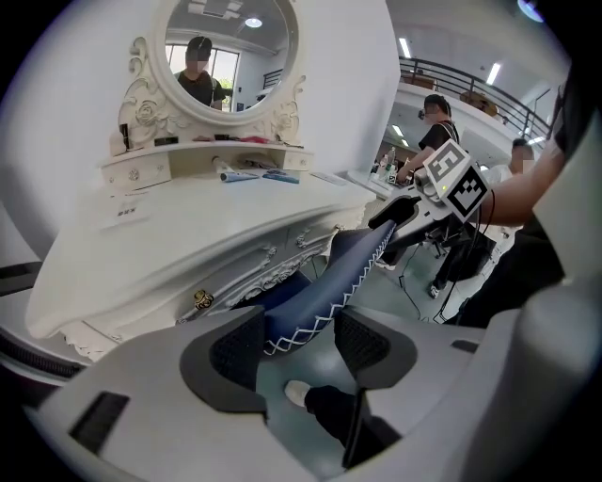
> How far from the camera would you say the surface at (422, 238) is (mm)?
170 millimetres.
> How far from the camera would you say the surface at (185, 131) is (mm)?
290 millimetres.
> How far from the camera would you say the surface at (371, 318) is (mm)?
63 millimetres.
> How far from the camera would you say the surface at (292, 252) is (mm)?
368 millimetres.
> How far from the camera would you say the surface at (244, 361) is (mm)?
60 millimetres.
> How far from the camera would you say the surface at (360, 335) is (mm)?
63 millimetres.
